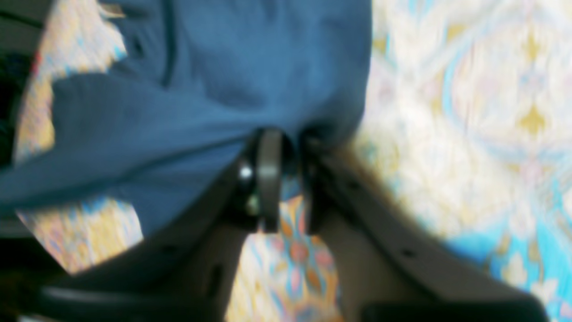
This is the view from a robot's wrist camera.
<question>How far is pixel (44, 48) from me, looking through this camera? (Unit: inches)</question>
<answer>23.6 inches</answer>
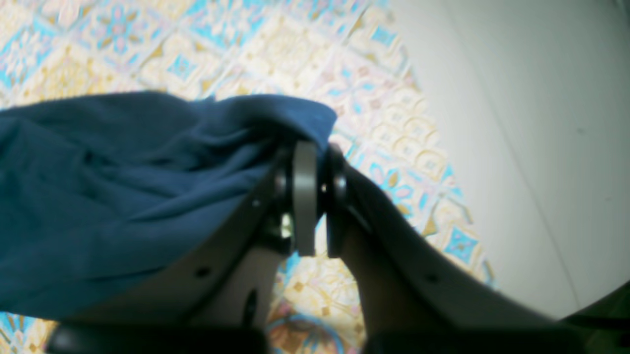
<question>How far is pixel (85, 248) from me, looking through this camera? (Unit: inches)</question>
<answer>8.3 inches</answer>
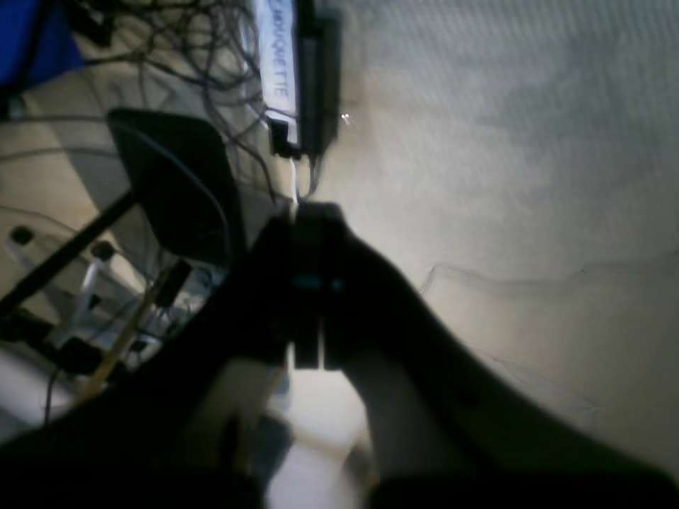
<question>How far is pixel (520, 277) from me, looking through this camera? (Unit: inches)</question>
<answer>14.9 inches</answer>
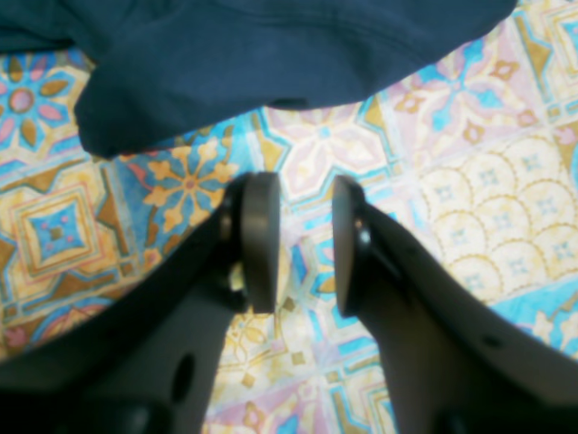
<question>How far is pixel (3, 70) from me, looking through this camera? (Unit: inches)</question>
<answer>8.4 inches</answer>
